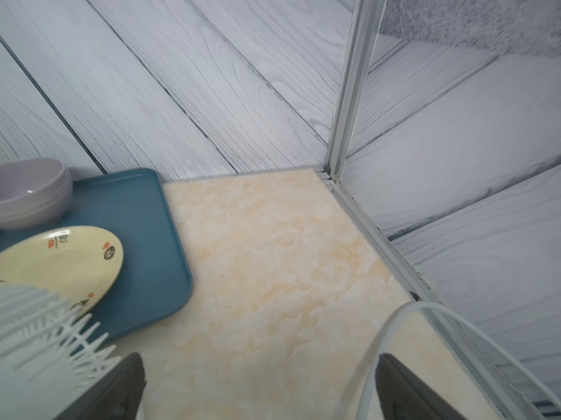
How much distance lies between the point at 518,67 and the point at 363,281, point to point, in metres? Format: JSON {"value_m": 0.246}
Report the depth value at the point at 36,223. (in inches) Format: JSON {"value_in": 10.8}
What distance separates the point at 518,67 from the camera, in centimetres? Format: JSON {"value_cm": 25.1}
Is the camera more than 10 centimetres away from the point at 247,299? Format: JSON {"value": true}
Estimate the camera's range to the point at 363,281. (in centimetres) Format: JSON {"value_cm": 27.8}
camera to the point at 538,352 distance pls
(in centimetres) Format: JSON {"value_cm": 24.5}
